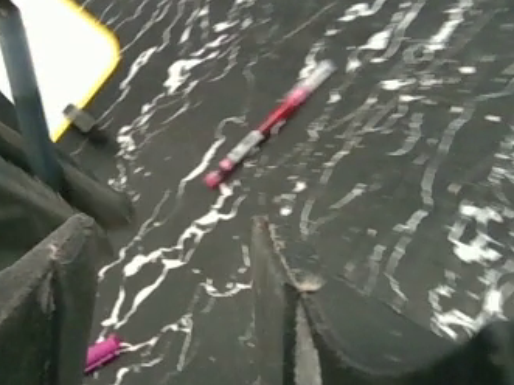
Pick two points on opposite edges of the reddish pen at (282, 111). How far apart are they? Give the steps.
True size ≈ 14.5 cm
Edge pixels: (209, 185), (332, 62)
Size in the image = √((332 - 209)² + (185 - 62)²) = 174 px
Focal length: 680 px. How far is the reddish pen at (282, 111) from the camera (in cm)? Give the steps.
Depth = focal length × true size / size in the image = 680 × 14.5 / 174 = 56.7 cm
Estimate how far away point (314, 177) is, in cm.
51.3
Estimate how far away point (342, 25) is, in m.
0.583
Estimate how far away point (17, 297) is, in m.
0.098
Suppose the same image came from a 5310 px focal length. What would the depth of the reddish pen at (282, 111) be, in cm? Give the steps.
Depth = focal length × true size / size in the image = 5310 × 14.5 / 174 = 442.5 cm
